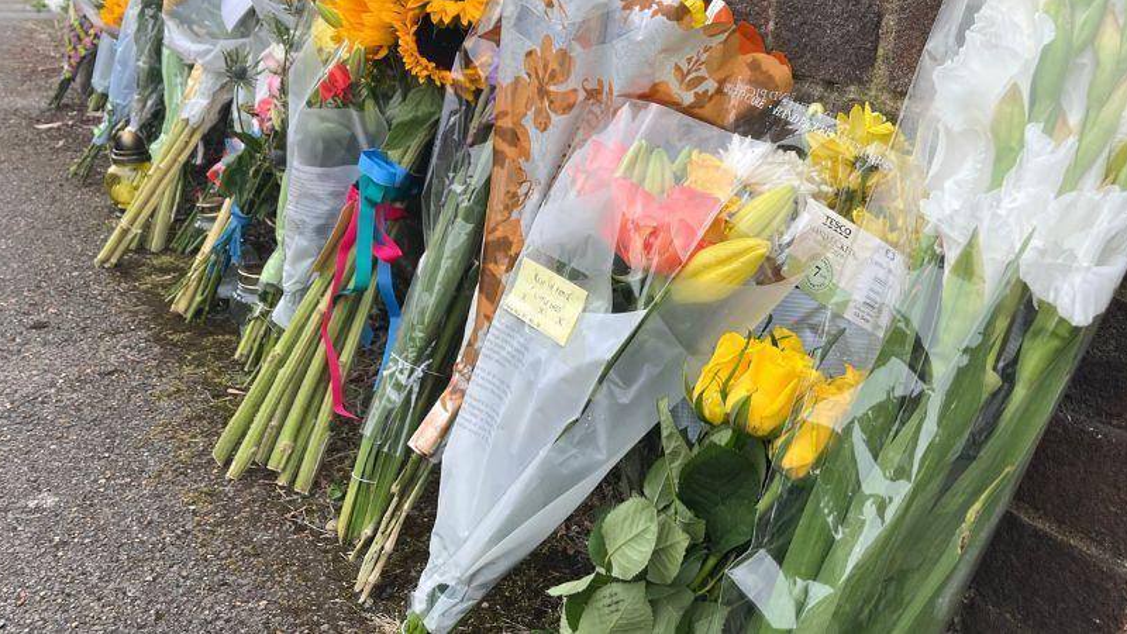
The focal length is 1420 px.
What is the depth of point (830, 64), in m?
1.32
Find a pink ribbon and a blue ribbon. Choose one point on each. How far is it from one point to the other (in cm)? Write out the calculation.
Pink ribbon: at (340, 261), depth ≈ 150.0 cm
Blue ribbon: at (371, 234), depth ≈ 147.2 cm
Offset across the image ≈ 4.6 cm
Depth offset = 150.0 - 147.2 = 2.8 cm
Straight-line distance = √(offset across the image² + depth offset²) = √(4.6² + 2.8²) = 5.4 cm
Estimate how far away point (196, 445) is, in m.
1.61
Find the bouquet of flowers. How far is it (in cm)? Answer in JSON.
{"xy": [359, 248], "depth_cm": 147.1}
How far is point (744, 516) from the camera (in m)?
1.04
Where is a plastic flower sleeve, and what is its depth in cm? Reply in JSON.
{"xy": [581, 81], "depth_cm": 121.8}
